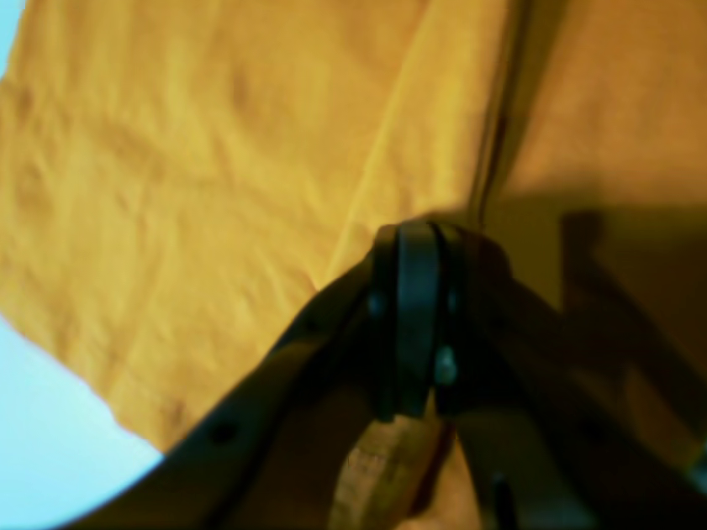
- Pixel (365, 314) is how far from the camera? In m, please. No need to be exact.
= 0.09
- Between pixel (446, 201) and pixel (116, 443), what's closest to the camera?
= pixel (446, 201)
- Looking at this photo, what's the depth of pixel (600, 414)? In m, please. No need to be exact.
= 0.06
